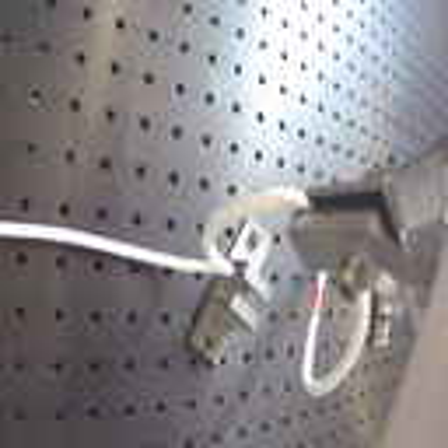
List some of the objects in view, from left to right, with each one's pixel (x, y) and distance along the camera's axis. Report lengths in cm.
1. white cable: [8, 229], 18.4 cm
2. metal bracket: [229, 309], 25.4 cm
3. metal bracket: [383, 316], 38.9 cm

